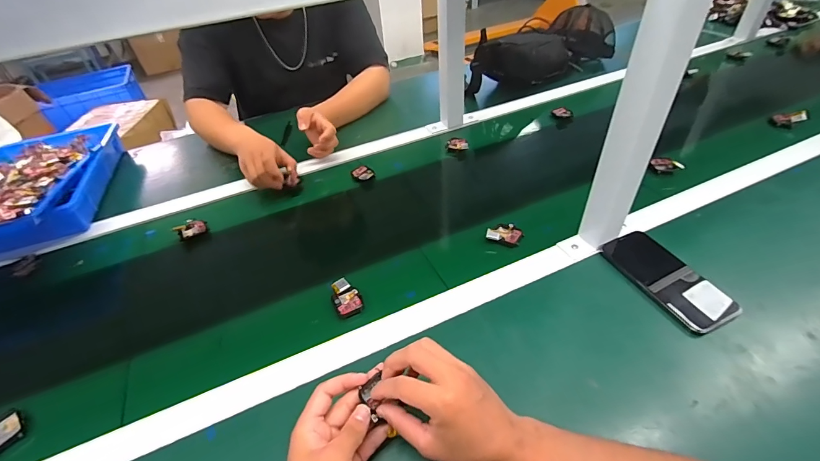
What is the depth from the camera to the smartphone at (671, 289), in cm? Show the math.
Edge pixels: (616, 238), (723, 324)
Real size across the view ~ 18.2 cm
Size in pixels = sqrt((723 - 616)**2 + (324 - 238)**2) = 137 px
Focal length ~ 380 px
Depth = focal length * real size / size in pixels = 380 * 18.2 / 137 = 50.5 cm
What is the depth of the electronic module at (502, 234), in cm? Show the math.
Edge pixels: (487, 228), (521, 238)
Real size across the view ~ 5.6 cm
Size in pixels = sqrt((521 - 487)**2 + (238 - 228)**2) = 35 px
Depth = focal length * real size / size in pixels = 380 * 5.6 / 35 = 60.8 cm
